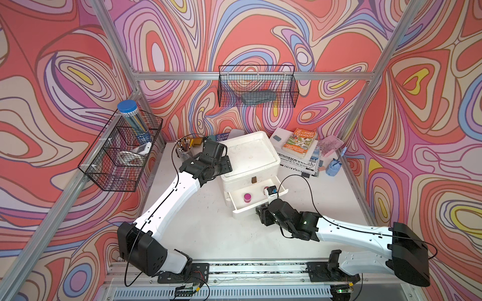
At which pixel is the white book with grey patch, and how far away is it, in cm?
(278, 138), 111.7 cm
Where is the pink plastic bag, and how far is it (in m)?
(327, 145), 1.193 m
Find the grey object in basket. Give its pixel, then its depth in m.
(261, 95), 1.019 m
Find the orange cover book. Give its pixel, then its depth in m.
(299, 142), 1.050 m
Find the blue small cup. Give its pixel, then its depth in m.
(333, 166), 1.002 m
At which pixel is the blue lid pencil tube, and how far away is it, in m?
(128, 108), 0.700 m
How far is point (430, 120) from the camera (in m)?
0.653
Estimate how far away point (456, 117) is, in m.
0.572
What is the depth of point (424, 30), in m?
0.682
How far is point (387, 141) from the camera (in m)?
0.849
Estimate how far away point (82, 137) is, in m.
0.648
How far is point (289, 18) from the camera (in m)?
0.766
